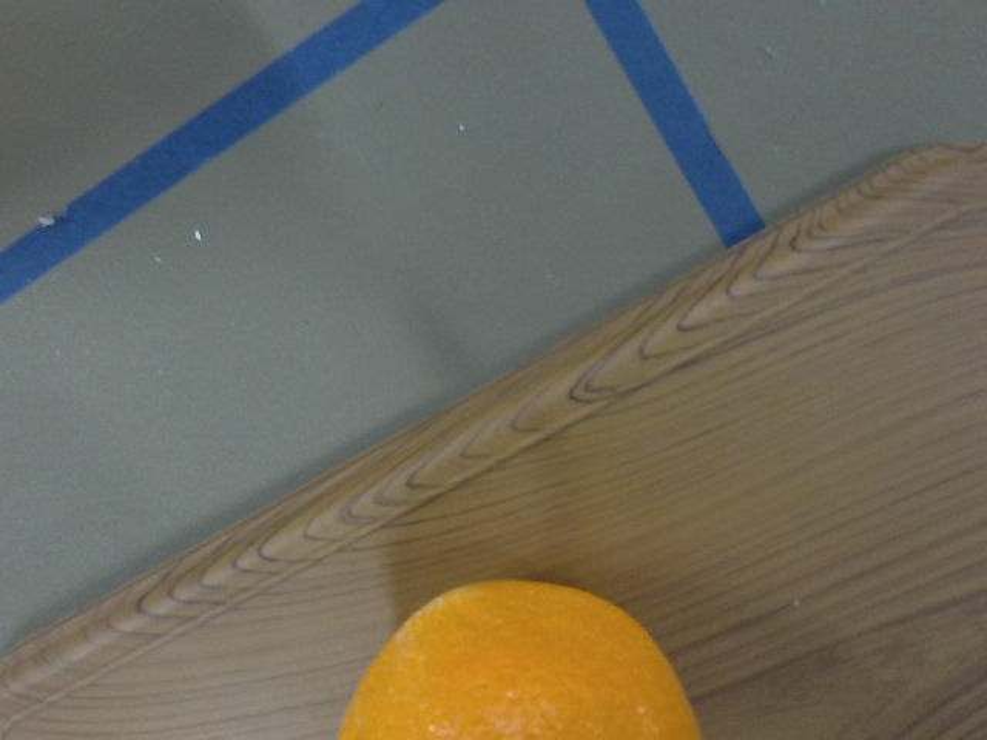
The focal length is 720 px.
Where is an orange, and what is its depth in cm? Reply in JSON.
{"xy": [498, 659], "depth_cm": 13.0}
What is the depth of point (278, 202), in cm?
16.8
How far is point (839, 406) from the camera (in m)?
0.156
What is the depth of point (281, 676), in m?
0.171
